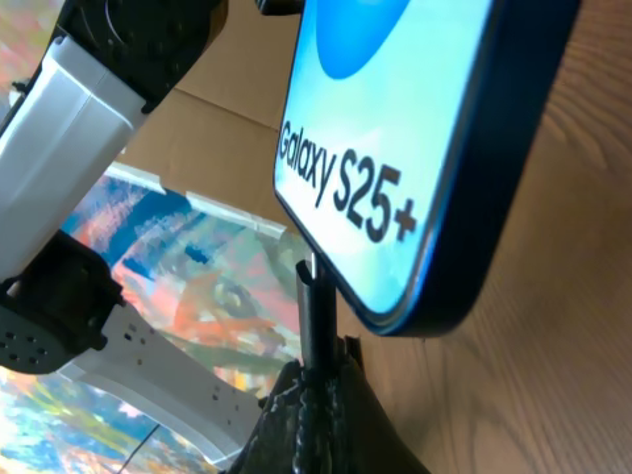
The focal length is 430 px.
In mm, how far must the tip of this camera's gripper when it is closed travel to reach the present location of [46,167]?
227

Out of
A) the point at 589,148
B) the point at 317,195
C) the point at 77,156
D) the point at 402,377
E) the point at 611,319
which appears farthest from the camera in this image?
the point at 402,377

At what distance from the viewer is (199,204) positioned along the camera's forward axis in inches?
36.79

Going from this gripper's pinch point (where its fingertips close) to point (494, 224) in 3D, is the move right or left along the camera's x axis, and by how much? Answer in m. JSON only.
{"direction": "right", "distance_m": 0.020}

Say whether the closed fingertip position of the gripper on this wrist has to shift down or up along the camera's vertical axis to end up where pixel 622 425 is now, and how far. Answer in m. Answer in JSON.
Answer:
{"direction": "down", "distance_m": 0.081}

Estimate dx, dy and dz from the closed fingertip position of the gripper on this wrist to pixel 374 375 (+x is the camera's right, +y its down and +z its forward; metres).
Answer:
(0.080, 0.151, 0.476)

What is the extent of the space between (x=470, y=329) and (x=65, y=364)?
0.360 meters

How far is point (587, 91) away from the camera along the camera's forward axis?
0.388 metres

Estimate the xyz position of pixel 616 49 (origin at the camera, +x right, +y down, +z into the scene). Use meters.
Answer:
(0.263, -0.164, 0.374)

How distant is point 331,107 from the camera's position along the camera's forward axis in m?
0.075

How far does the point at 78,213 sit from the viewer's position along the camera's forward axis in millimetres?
949

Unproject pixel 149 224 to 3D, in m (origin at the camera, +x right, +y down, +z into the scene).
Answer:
(-0.381, -0.028, 0.969)

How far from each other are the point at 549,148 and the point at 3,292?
47.0 centimetres

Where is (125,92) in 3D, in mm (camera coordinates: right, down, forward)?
(-100, -76, 222)

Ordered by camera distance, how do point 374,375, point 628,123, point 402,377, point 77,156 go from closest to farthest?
point 77,156
point 628,123
point 402,377
point 374,375

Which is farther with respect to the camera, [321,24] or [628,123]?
[628,123]

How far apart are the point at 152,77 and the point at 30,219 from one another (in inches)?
5.02

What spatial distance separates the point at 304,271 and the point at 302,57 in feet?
0.169

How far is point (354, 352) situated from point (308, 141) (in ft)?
1.981

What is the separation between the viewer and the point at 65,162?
245 millimetres

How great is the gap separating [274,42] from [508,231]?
0.550m

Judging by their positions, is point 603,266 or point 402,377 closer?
point 603,266

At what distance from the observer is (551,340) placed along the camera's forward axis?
33.1cm

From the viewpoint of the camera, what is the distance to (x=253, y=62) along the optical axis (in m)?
0.782

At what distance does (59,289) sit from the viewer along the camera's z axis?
0.319m

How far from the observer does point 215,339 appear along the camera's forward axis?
3.667ft

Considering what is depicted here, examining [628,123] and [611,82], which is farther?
[611,82]
